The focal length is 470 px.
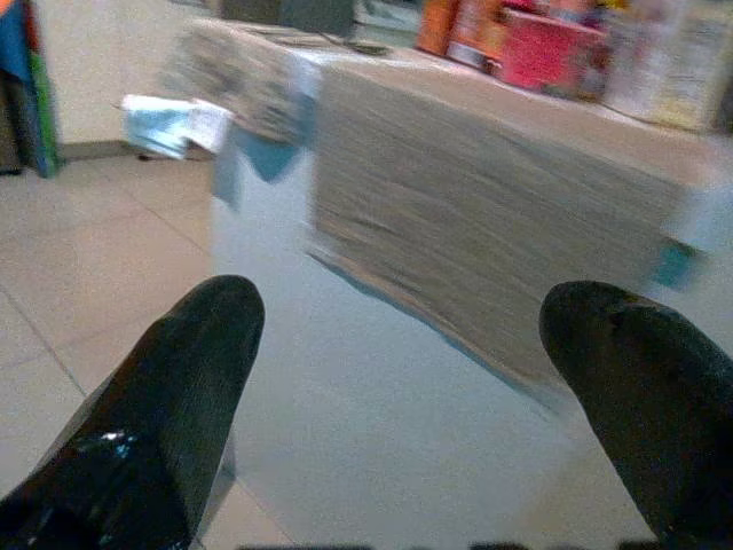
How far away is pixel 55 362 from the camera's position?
978 mm

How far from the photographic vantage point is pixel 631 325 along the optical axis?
0.076 m

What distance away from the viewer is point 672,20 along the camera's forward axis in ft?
1.747

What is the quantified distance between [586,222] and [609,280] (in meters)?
0.041

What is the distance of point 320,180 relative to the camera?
0.460 metres

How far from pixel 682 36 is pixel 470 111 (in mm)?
353

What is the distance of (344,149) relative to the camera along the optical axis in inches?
16.75

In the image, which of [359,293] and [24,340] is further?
[24,340]

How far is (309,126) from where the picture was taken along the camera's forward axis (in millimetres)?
445

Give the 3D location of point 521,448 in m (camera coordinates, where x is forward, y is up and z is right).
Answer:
(0.401, -0.154, 0.134)

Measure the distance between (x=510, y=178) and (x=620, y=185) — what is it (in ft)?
0.234

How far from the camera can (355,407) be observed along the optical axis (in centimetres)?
54.0

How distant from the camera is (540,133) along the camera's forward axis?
1.063 ft

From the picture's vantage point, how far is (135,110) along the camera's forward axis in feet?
1.698

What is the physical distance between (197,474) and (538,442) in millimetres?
376

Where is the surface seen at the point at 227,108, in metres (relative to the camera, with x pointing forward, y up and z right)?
(0.504, 0.175, -0.151)

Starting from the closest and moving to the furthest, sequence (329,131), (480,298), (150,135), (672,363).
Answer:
1. (672,363)
2. (480,298)
3. (329,131)
4. (150,135)

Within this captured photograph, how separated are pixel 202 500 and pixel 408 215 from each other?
0.343 meters

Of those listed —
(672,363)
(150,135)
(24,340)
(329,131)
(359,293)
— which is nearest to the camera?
(672,363)

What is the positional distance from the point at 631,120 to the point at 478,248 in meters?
0.363

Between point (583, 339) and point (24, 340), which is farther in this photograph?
point (24, 340)

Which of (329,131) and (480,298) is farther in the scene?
(329,131)

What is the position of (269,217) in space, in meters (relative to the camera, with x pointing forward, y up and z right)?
(0.538, 0.061, -0.112)
